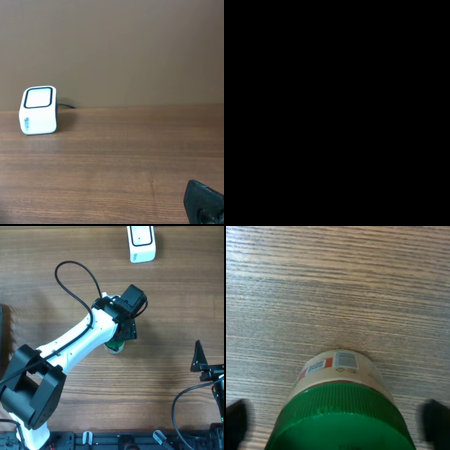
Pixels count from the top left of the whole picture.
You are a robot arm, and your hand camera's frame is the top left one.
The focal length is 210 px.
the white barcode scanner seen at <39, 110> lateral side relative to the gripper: left
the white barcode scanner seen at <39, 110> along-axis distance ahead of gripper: 39 centimeters
